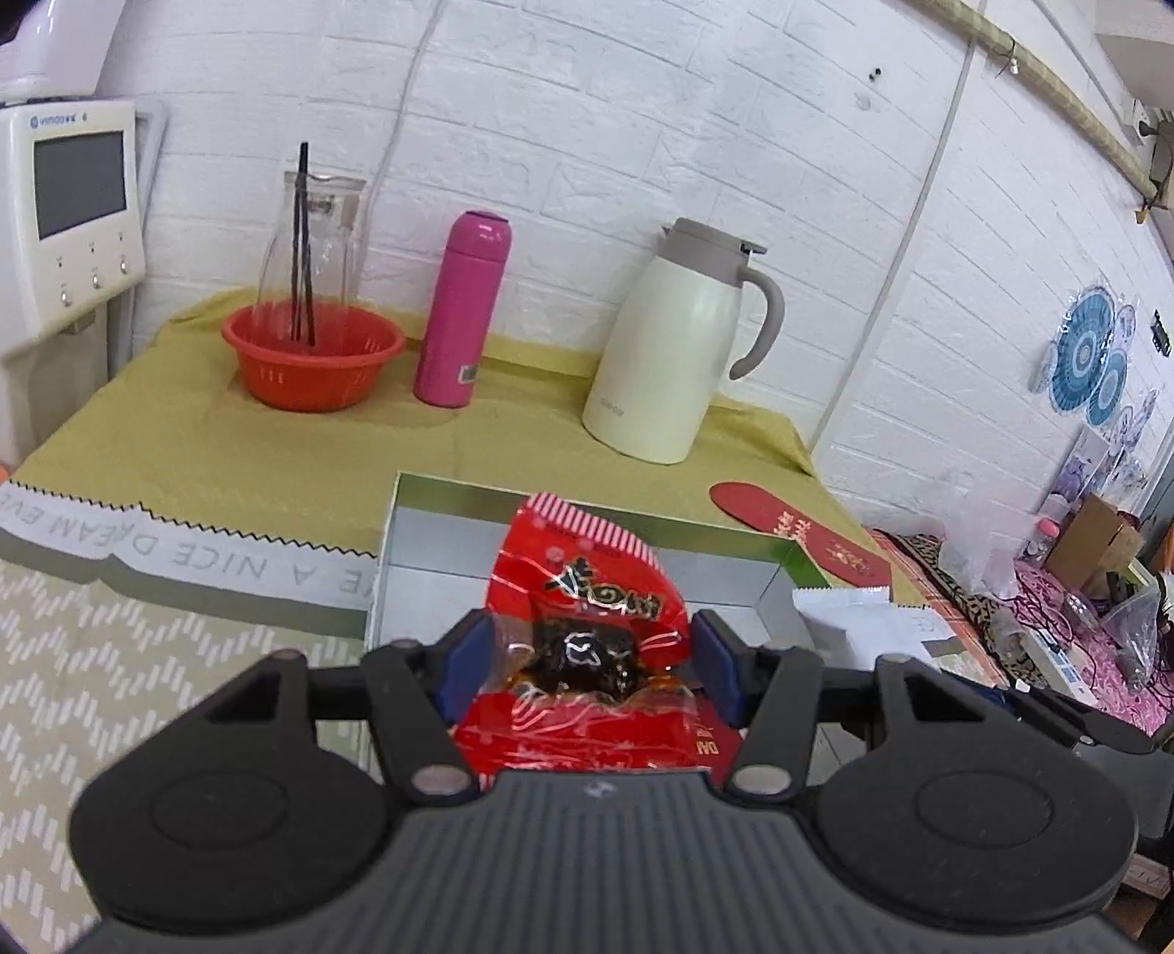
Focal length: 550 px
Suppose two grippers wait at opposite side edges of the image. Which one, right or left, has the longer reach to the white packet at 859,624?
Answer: left
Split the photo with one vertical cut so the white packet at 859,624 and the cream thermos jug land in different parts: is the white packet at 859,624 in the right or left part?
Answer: right
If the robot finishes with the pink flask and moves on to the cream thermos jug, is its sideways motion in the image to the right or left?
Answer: right
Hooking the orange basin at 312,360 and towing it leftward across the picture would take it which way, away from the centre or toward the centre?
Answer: away from the centre
